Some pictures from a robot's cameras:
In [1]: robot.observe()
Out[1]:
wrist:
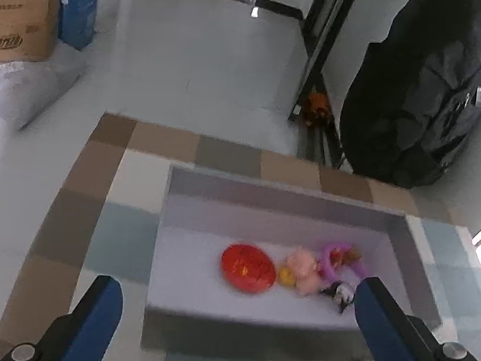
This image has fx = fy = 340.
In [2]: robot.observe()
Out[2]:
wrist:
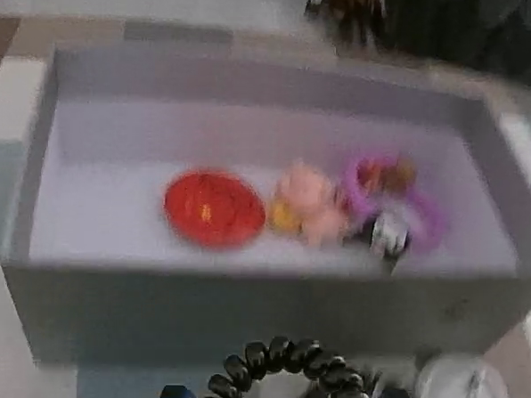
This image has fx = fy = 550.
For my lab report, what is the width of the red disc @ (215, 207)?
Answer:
4.3 centimetres.
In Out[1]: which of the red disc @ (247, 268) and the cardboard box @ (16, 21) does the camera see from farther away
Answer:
The cardboard box.
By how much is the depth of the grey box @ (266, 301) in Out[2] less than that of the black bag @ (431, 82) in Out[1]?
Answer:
28.3 centimetres.
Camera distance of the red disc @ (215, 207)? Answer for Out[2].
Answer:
22.3 centimetres.
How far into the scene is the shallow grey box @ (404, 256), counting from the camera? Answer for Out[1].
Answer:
23.4 centimetres.
